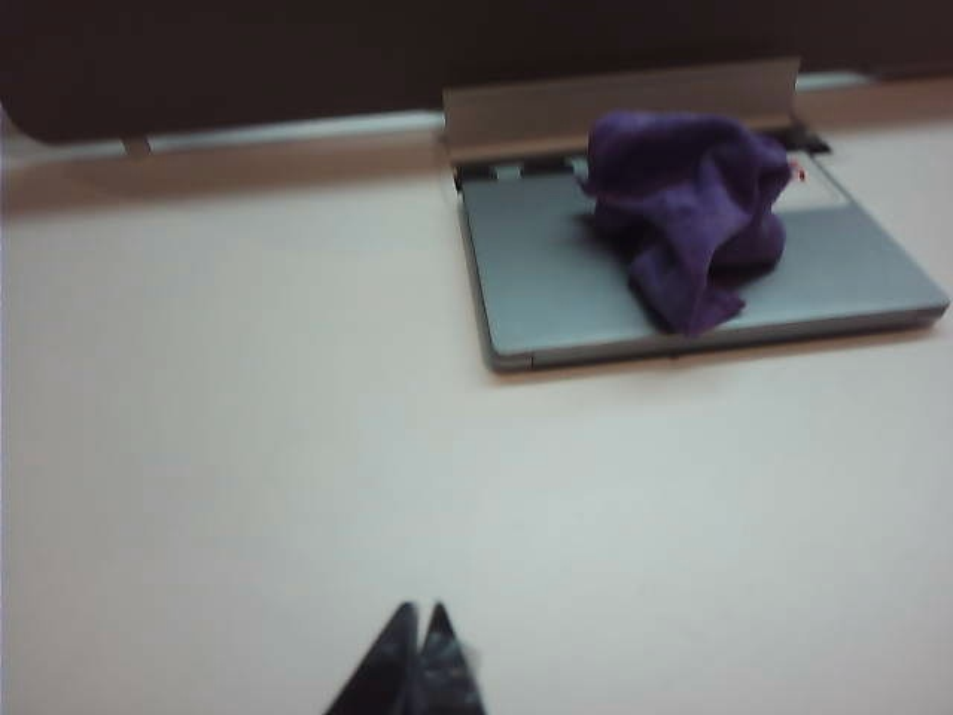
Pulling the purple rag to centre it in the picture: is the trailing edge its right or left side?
right

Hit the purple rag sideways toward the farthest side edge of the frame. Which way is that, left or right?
left

